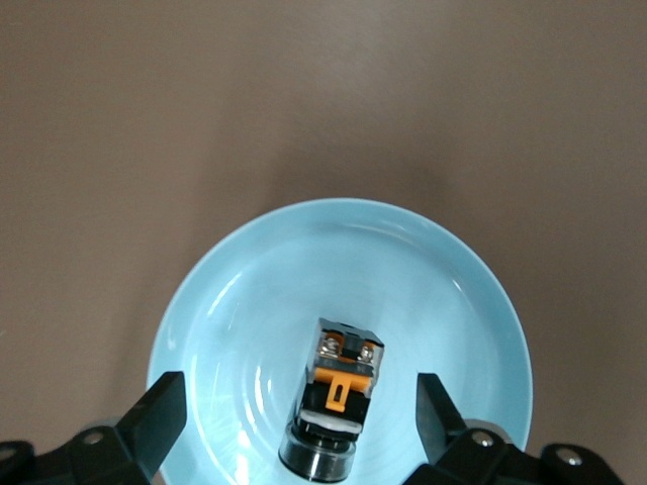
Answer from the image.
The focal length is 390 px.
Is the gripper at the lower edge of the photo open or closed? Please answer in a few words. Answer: It is open.
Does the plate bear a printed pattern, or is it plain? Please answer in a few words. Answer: Plain, with glossy reflections.
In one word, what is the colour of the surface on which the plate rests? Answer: Brown
For alignment with the round light-blue plate at (445, 302), what lateral step should the arm take? Answer: My estimate is 2.8 inches to the right.
